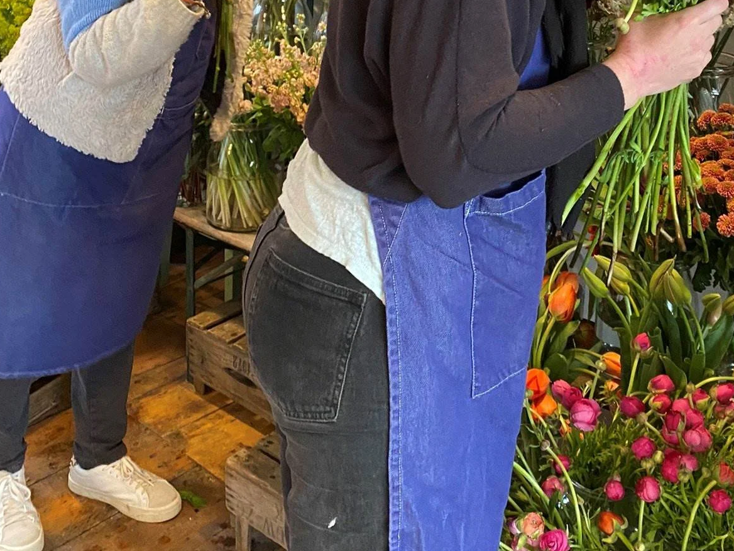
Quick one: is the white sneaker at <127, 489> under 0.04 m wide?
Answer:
no
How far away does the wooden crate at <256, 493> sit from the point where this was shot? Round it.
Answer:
2.2 m
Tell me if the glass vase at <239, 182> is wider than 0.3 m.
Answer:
no
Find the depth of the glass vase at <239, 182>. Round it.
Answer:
2.6 m
